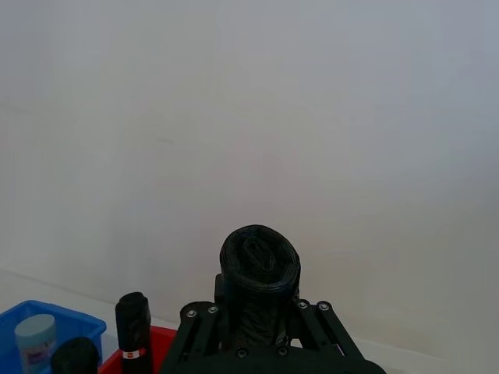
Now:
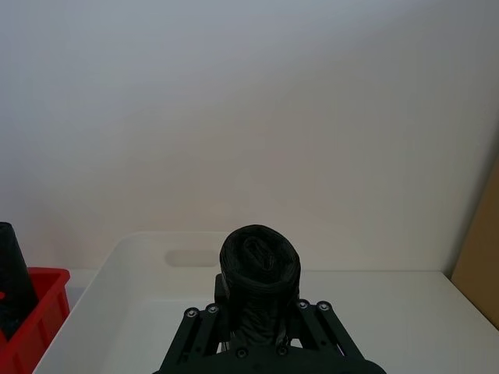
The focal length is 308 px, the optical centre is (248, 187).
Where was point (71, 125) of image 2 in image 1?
[267, 212]
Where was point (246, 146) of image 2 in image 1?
[453, 258]
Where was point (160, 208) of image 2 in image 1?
[337, 305]
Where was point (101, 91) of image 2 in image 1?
[301, 185]
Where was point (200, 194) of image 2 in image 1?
[386, 300]
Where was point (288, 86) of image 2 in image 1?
out of view
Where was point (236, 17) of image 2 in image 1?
[462, 122]
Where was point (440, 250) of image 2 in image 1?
out of view
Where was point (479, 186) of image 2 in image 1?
out of view
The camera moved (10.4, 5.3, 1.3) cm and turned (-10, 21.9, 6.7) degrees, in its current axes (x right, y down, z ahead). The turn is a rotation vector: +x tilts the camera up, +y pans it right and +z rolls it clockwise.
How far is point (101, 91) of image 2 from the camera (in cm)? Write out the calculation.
In image 1: (301, 185)
Lens distortion: small
Without the rotation = (301, 185) rotated by (10, -21.9, -6.7) degrees = (178, 131)
Parallax in x = 178 − 101 = 77 px
Pixels from centre = 178 − 248 = -70 px
Depth = (focal length × move right − pixels from centre × move ahead) / parallax = (308 × 10.4 − (-70) × 1.3) / 77 = (3203.2 − (-91)) / 77 = 3294.2 / 77 = 42.8 cm
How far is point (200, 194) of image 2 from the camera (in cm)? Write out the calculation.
In image 1: (386, 300)
Lens distortion: small
Without the rotation = (386, 300) rotated by (10, -21.9, -6.7) degrees = (265, 226)
Parallax in x = 265 − 200 = 65 px
Pixels from centre = 265 − 248 = 17 px
Depth = (focal length × move right − pixels from centre × move ahead) / parallax = (308 × 10.4 − 17 × 1.3) / 65 = (3203.2 − 22.1) / 65 = 3181.1 / 65 = 48.9 cm
